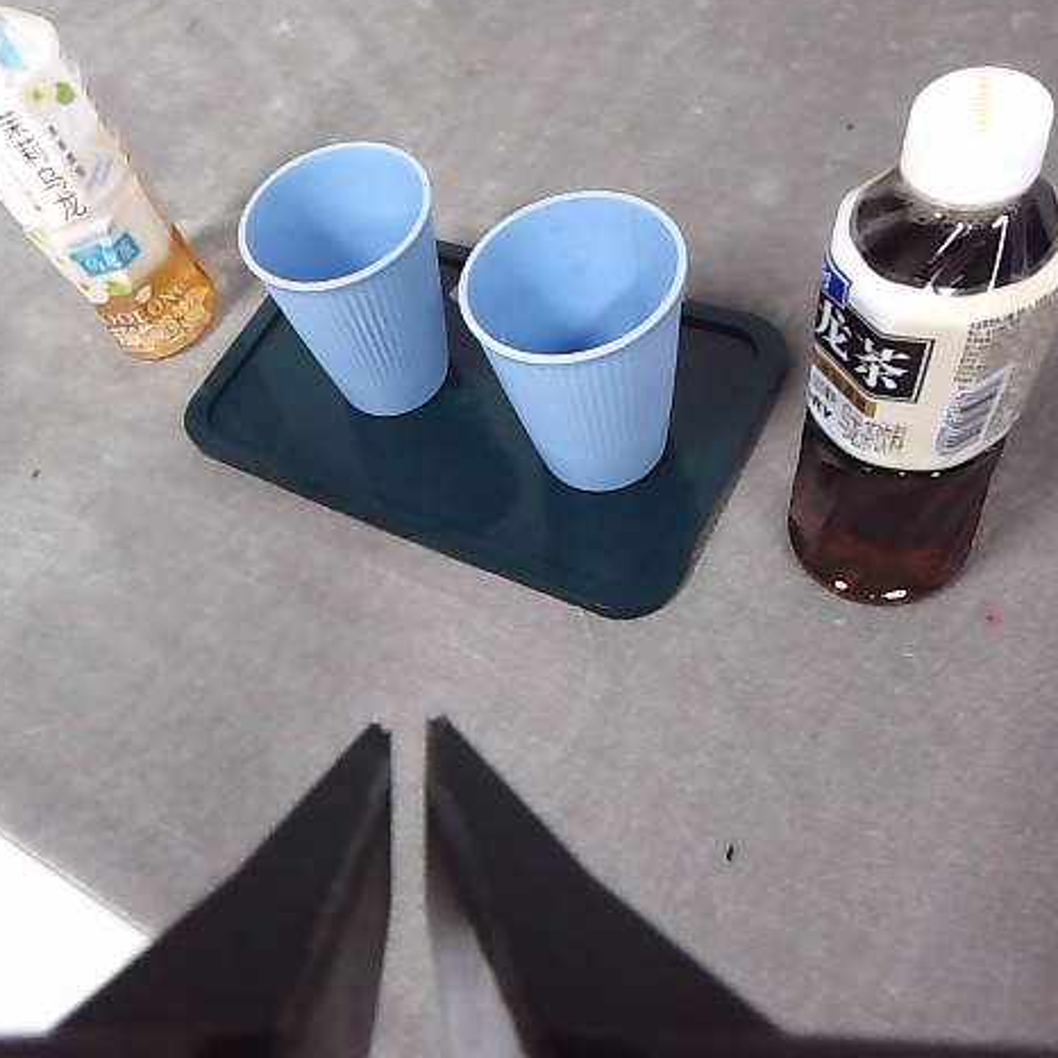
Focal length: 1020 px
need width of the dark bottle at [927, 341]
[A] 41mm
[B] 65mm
[B]

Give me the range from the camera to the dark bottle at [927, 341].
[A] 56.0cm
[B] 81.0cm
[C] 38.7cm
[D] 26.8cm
[D]

